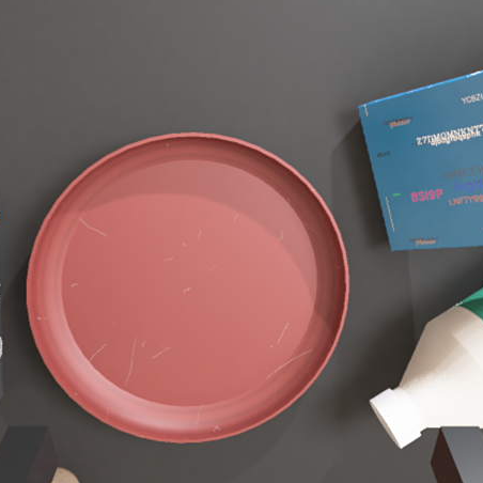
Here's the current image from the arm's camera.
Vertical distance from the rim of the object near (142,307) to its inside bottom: 1.6 cm
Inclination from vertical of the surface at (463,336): 25 deg
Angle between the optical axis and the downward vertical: 13 deg
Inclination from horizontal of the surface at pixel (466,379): 43 deg
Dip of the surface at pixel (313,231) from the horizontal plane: 32 deg
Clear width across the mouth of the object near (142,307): 16.7 cm
